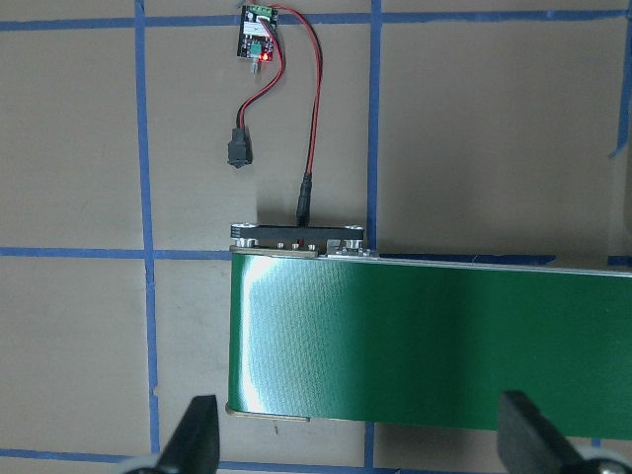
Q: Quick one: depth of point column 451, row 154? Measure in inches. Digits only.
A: 18.1
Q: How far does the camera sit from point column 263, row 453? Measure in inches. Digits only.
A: 20.1
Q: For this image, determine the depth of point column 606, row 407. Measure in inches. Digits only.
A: 15.9
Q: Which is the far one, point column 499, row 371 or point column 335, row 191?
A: point column 335, row 191
